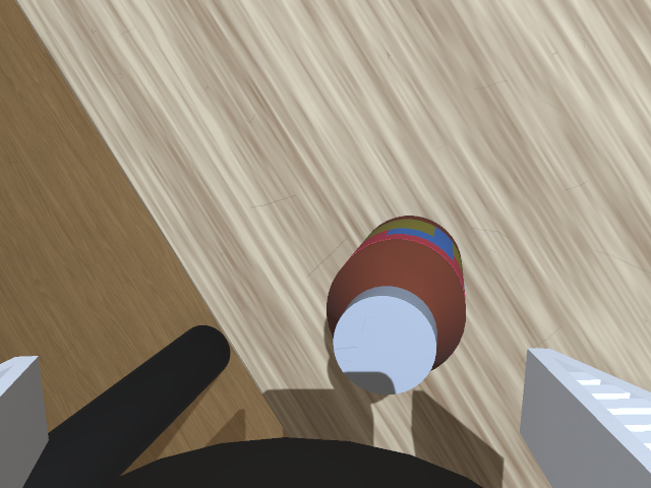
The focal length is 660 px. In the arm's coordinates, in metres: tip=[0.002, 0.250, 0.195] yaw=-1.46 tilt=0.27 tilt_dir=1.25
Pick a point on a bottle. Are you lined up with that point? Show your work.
Bottle: pixel (398, 305)
Going straight down, the gripper lands at: (360, 277)
Error right in the image ≈ 0.015 m
Error up in the image ≈ -0.003 m
Image right, in the arm's axes = (cos(yaw), sin(yaw)) = (cos(-1.46), sin(-1.46)) = (0.111, -0.994)
Image up, in the arm's axes = (-sin(yaw), cos(yaw)) = (0.994, 0.111)
Move = error right × image right + error up × image up = 0.015 × (0.111, -0.994) + (-0.003) × (0.994, 0.111) = (-0.001, -0.015) m
New position = tip + move = (0.002, 0.250) + (-0.001, -0.015) = (0.001, 0.235) m
Length of the move = √((-0.001)² + (-0.015)²) = 0.015 m
Lined up (within 0.02 m)? 0.015 < 0.02, so yes
